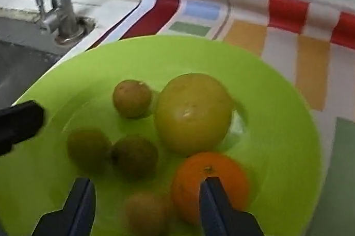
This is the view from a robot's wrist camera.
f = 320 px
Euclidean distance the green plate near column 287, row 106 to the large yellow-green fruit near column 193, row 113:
78 mm
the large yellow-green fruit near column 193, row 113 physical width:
47 mm
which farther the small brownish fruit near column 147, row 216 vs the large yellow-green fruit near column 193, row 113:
The large yellow-green fruit
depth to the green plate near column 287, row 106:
209 mm
